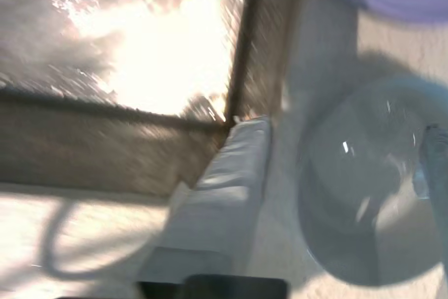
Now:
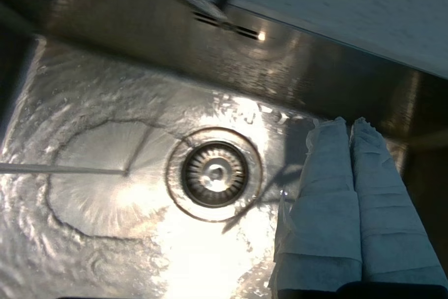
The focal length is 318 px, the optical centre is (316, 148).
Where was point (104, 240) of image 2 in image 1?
out of view
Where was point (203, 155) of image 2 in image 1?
out of view
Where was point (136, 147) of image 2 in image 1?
out of view
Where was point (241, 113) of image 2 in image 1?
out of view
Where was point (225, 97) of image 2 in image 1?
out of view
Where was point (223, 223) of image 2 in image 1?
out of view
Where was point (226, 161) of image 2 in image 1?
out of view
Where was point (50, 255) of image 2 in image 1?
out of view
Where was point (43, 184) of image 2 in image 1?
out of view
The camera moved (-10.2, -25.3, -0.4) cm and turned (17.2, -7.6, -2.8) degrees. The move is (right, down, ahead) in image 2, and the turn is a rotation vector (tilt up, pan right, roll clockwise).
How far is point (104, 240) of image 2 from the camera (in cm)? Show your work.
Match in image 1: out of view, so can't triangulate
Depth ~ 38.3 cm
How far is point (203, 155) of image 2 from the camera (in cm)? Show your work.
Match in image 1: out of view, so can't triangulate
Depth ~ 40.9 cm
